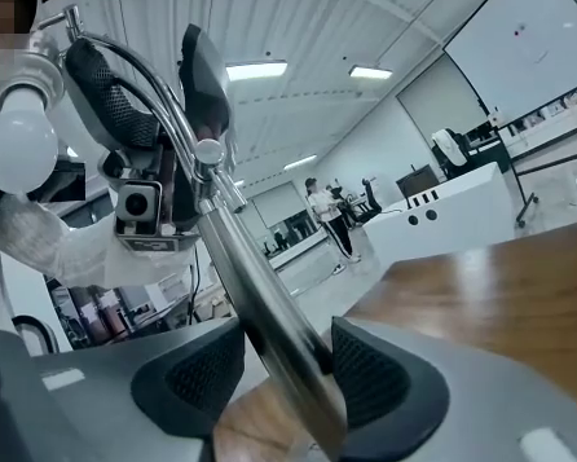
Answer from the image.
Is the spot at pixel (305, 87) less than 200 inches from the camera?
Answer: yes
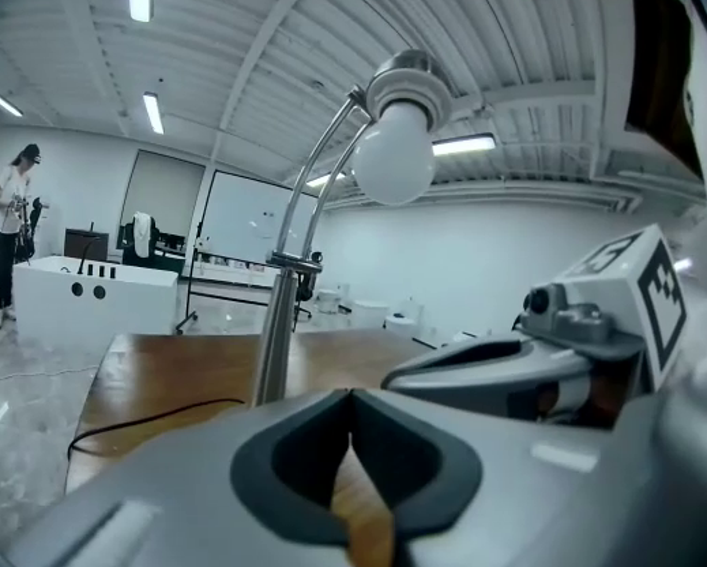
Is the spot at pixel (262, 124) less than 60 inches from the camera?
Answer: no
